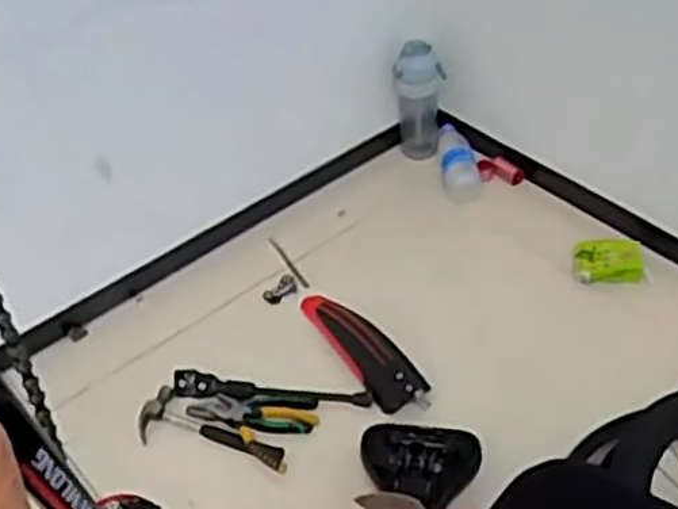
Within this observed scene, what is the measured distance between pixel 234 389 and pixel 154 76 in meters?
0.53

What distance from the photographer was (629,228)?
1.53 m

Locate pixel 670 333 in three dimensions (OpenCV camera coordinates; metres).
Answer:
(0.528, 0.126, 1.400)

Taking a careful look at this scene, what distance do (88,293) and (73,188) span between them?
0.612ft

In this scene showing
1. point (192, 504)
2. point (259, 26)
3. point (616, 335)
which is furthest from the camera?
point (259, 26)

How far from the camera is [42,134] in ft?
4.38

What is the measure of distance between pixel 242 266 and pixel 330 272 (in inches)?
7.69

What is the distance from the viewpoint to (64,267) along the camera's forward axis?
1.47 meters

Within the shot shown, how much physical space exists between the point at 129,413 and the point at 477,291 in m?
0.59

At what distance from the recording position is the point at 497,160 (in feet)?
5.65

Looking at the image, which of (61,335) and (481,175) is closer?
(61,335)

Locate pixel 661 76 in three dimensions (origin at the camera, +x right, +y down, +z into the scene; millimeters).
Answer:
(488, -270, 1334)

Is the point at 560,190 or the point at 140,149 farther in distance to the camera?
the point at 560,190

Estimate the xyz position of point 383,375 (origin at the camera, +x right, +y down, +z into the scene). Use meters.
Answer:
(0.066, 0.179, 1.316)

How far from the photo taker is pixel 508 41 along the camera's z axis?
1758 mm

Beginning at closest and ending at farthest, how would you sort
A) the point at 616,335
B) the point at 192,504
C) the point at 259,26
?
the point at 192,504, the point at 616,335, the point at 259,26

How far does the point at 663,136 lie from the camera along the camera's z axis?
1379 millimetres

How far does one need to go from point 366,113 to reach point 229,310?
0.50 m

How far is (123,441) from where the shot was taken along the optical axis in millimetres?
1315

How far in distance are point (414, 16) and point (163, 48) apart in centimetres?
51.5

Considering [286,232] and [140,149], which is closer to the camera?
[140,149]

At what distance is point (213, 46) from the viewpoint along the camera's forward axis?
155.0 centimetres

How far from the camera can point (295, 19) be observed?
1633mm
